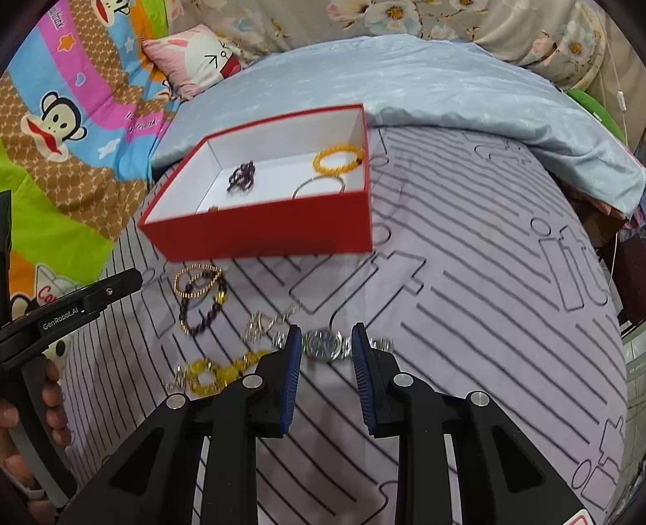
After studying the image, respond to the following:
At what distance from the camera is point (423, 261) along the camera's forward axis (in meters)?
0.197

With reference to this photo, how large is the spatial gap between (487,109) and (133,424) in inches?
24.44

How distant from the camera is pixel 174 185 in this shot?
0.263 m

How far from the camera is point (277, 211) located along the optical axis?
7.11 inches

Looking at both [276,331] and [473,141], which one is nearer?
[276,331]

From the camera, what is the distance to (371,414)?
0.066 m

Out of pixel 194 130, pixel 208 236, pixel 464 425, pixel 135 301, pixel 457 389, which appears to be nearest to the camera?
pixel 464 425

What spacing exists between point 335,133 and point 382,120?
0.087m

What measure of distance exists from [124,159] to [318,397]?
24.05 inches

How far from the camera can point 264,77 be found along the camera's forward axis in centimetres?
59.4

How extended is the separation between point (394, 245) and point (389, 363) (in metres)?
0.141

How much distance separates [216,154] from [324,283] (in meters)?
0.276

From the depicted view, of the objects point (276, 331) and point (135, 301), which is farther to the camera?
point (135, 301)

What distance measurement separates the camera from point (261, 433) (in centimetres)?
6.2

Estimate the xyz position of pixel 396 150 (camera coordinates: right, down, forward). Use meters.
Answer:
(0.094, -0.145, 0.296)

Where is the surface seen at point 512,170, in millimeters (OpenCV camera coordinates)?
(241, -120, 243)

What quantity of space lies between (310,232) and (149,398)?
214 millimetres

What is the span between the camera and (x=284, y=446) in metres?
0.138

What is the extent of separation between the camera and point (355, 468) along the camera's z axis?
121 millimetres

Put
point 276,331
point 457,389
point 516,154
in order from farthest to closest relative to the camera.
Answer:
point 516,154 → point 276,331 → point 457,389

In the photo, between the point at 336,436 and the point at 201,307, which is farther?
the point at 201,307

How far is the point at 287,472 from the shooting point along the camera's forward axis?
126 mm

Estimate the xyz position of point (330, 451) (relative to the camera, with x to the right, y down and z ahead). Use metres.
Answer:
(0.005, 0.122, 0.131)
